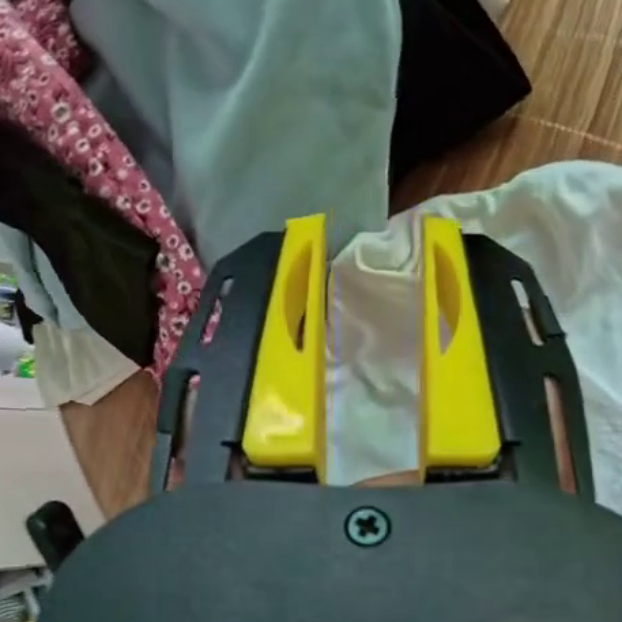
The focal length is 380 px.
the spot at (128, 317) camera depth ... 10.4 inches.
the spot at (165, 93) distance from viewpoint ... 7.8 inches.
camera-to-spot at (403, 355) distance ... 7.9 inches.
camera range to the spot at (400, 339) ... 7.8 inches.
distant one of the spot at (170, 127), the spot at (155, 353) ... The spot at (155, 353).
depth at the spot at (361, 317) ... 8.1 inches.
